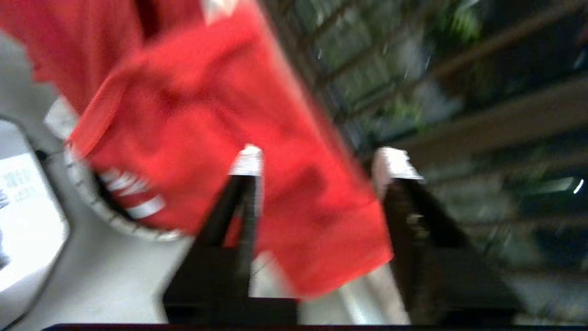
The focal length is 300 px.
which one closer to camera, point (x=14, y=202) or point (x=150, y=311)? point (x=14, y=202)
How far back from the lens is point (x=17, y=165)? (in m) 0.581
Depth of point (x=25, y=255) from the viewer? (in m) 0.534
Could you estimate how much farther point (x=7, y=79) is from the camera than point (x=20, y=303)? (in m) 0.279
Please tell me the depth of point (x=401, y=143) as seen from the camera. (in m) 0.800
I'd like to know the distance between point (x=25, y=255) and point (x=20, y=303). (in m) 0.080
